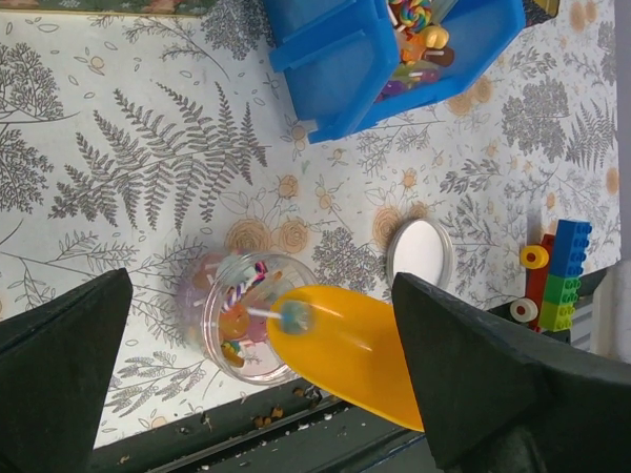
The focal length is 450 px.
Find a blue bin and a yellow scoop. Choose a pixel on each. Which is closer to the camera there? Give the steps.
Blue bin: pixel (334, 55), depth ≈ 29.0 cm
Yellow scoop: pixel (346, 356), depth ≈ 25.3 cm
Depths: 25.3 < 29.0
Answer: yellow scoop
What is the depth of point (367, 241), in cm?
40.2
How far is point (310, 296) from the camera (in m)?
0.265
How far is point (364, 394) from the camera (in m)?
0.244
